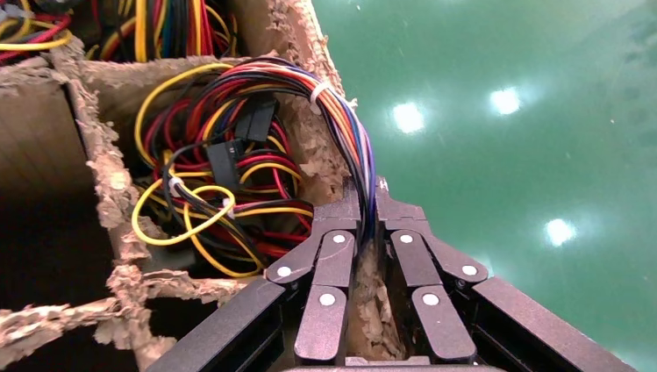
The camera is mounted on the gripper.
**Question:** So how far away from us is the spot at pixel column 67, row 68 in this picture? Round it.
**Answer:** 0.15 m

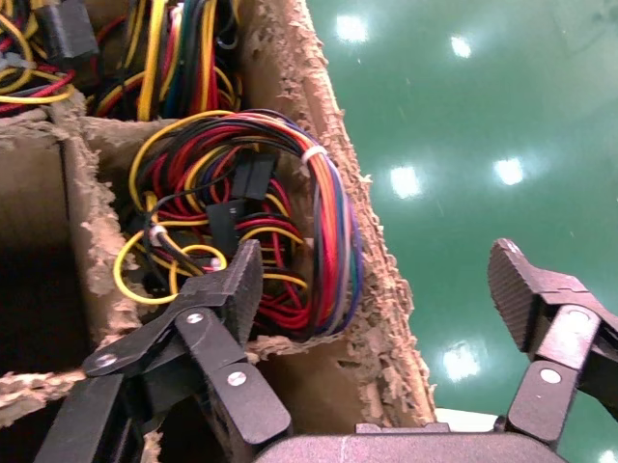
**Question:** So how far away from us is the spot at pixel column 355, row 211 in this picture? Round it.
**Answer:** 0.18 m

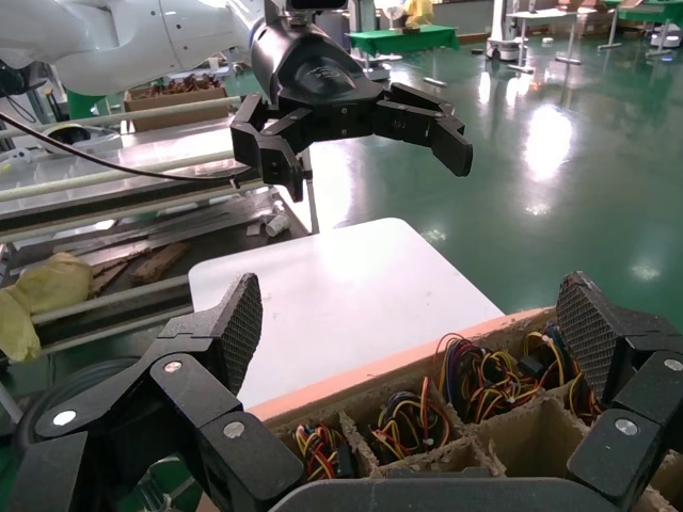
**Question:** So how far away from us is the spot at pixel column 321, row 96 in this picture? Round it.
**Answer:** 0.35 m

